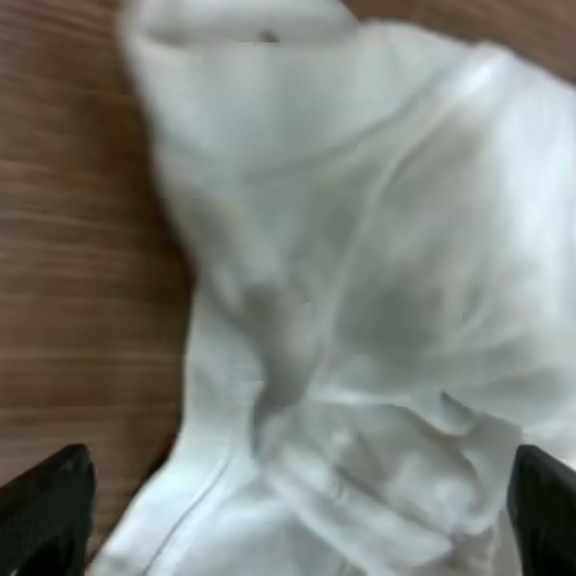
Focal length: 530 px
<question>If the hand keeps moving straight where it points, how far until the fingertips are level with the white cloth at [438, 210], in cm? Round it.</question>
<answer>3 cm.</answer>
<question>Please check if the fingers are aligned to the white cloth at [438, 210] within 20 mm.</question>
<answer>No.</answer>
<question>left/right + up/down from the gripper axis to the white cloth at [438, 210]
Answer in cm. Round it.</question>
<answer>Right by 3 cm / up by 4 cm.</answer>
